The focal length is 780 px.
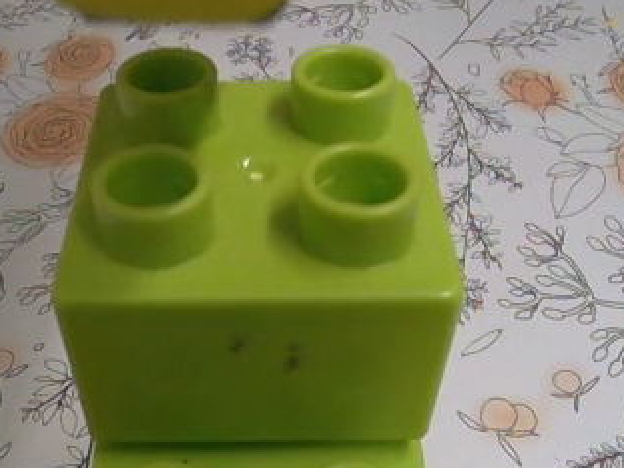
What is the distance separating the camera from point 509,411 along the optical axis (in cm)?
19.3

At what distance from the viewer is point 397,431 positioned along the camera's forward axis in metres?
0.070

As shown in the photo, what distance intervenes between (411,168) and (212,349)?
0.022 m

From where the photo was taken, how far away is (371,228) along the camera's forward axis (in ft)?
0.194

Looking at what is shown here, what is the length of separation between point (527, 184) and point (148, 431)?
198 mm

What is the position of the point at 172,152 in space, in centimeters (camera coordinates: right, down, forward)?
(-1.2, -0.7, 6.4)

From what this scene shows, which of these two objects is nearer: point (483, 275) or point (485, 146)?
point (483, 275)

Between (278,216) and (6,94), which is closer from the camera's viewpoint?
(278,216)

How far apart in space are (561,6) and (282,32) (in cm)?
10.4

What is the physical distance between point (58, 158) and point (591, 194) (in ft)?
0.556

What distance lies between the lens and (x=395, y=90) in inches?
3.00

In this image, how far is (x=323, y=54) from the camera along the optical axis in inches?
2.93

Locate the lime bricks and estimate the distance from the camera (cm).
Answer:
(256,281), 5.9 cm

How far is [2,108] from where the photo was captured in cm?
27.9

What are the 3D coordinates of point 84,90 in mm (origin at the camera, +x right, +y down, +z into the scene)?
(-83, -52, 284)

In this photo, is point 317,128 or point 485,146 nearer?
point 317,128

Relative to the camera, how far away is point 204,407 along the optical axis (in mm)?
66

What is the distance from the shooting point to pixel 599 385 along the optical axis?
0.197m
